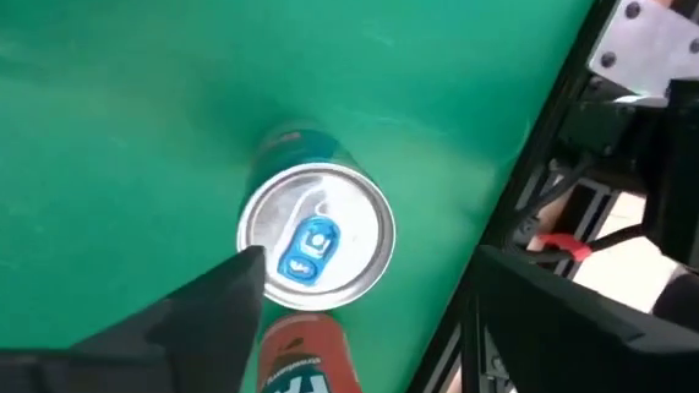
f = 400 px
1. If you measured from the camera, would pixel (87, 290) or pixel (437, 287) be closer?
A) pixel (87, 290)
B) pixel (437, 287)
A
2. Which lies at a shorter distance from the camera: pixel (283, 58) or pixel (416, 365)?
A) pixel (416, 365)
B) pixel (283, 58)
B
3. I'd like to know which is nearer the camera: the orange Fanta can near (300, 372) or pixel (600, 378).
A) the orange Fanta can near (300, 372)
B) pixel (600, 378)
B
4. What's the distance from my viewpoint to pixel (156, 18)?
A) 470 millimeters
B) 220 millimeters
B
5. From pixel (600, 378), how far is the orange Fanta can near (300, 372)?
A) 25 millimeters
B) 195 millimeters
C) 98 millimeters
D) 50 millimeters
B
